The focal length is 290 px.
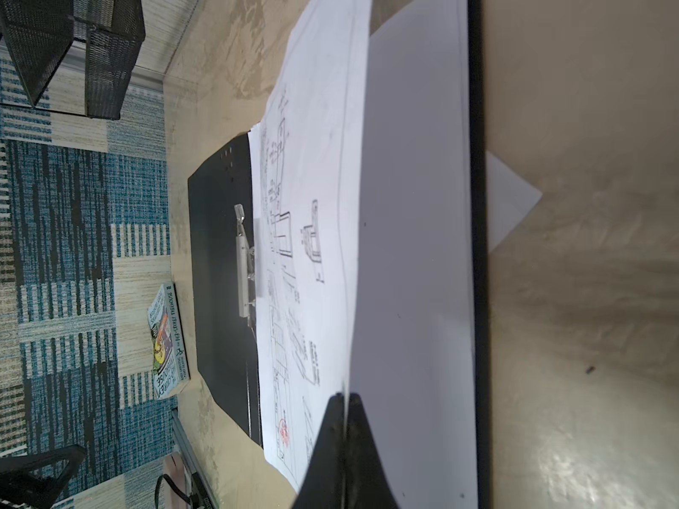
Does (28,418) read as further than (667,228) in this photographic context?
Yes

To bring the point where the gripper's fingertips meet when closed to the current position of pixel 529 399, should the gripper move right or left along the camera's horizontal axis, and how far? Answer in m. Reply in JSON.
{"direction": "right", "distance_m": 0.074}

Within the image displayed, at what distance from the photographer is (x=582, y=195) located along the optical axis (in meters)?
0.10

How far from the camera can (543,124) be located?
102 millimetres

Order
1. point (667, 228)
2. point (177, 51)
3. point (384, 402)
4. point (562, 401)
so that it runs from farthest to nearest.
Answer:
point (177, 51) → point (384, 402) → point (562, 401) → point (667, 228)

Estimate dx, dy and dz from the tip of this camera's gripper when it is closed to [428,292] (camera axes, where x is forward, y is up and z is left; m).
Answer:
(0.044, 0.032, -0.043)

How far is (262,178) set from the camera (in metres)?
0.26

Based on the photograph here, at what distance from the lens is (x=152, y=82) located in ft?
2.11

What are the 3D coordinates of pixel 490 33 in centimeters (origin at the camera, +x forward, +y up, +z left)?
(11.4, 8.4, -6.1)

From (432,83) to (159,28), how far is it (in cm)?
59.8

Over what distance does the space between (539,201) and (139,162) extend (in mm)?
784

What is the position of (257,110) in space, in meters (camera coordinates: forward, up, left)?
(0.276, 0.131, 0.079)

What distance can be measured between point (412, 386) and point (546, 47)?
14.8 cm

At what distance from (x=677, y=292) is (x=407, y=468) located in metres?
0.14

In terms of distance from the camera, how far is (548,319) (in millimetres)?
105

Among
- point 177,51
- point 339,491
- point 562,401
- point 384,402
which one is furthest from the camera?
point 177,51

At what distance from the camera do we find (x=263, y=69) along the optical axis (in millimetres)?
263

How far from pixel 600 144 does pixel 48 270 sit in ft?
2.70

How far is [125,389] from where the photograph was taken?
0.67 m

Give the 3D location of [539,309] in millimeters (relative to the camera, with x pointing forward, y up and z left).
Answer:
(108, -19, -76)

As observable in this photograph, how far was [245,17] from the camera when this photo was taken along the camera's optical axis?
0.950 feet

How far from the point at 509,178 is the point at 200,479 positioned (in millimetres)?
670

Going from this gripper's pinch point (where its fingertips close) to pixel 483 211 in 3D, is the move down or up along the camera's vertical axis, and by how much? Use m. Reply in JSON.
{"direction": "up", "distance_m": 0.067}

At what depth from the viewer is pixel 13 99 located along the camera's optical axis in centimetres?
53.6

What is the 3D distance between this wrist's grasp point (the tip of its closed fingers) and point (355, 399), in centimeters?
1.0

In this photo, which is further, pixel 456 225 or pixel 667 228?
pixel 456 225

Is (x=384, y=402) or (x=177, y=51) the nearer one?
(x=384, y=402)
